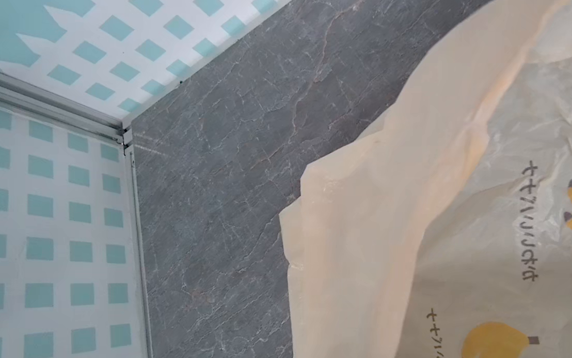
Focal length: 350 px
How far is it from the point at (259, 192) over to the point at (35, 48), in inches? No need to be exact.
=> 14 inches
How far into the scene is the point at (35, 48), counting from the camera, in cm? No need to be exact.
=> 56 centimetres
